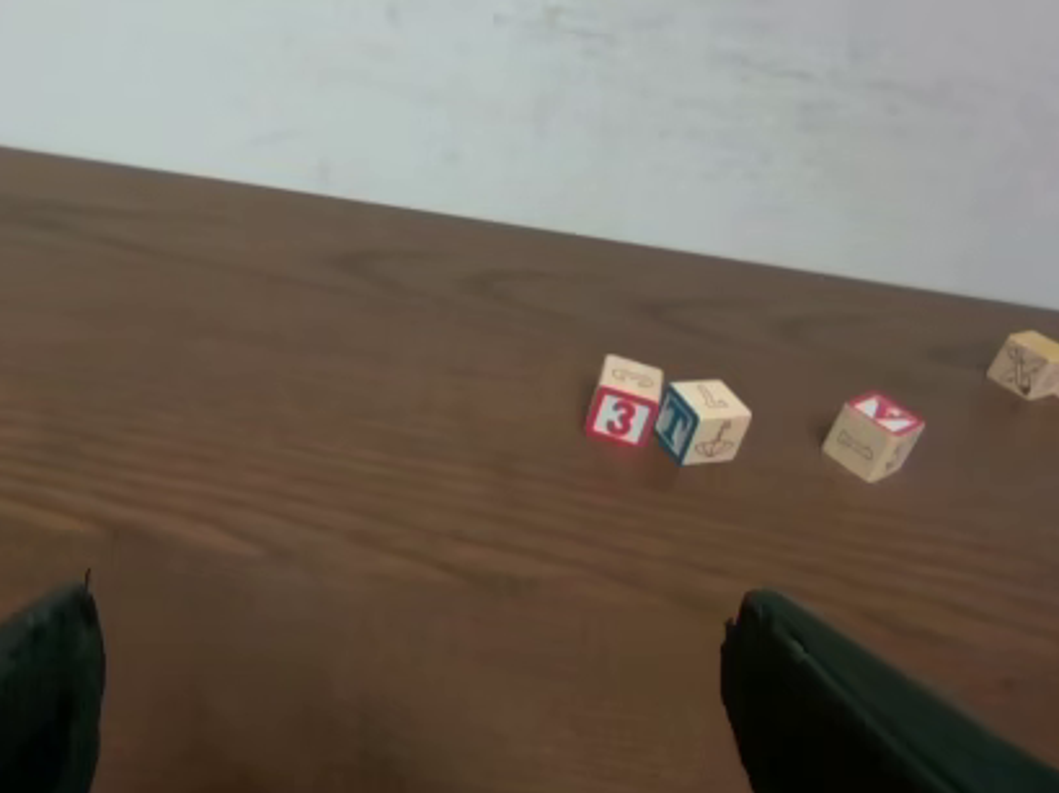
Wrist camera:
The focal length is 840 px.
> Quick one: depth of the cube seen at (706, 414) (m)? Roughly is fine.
0.39 meters
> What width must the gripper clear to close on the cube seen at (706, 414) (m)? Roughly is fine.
0.04 meters
